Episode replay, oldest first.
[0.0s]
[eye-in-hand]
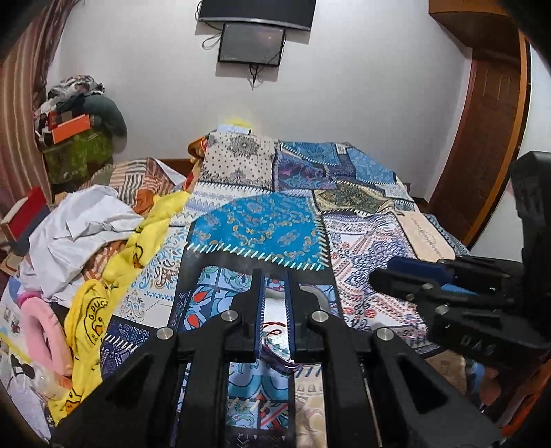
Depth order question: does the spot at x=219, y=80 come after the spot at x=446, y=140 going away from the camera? no
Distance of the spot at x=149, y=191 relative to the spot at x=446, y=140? about 256.1 cm
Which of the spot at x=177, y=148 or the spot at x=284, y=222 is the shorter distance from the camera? the spot at x=284, y=222
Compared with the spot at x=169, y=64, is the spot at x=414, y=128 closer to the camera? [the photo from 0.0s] no
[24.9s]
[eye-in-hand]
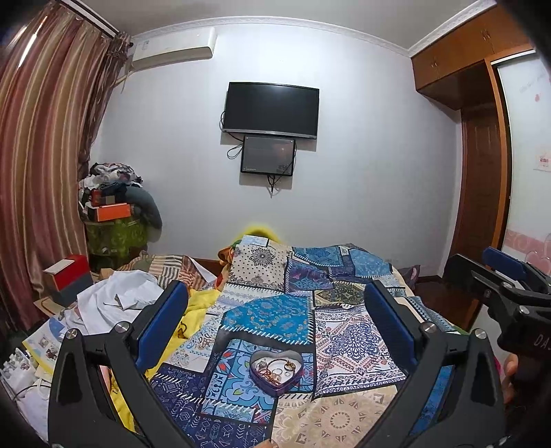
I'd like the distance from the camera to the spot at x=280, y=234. about 174.5 cm
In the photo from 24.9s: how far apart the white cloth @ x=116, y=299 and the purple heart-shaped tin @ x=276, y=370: about 65.7 cm
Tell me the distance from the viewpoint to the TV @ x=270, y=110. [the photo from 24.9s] about 146.7 cm
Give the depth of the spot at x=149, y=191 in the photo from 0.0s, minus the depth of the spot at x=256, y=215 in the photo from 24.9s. -93.8 cm
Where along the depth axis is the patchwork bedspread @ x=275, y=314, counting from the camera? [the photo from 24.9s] about 52.2 cm
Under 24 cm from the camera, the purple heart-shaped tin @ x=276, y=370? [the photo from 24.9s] no
